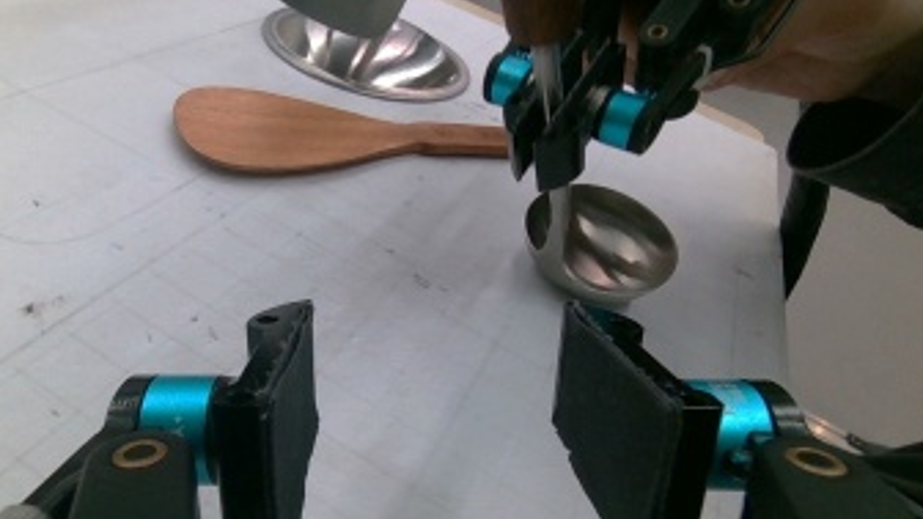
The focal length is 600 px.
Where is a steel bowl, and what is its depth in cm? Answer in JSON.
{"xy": [600, 240], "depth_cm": 27.8}
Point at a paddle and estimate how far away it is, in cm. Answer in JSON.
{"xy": [306, 127], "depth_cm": 31.1}
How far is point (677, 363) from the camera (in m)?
0.260
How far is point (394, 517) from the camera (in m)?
0.176
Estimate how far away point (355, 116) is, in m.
0.332
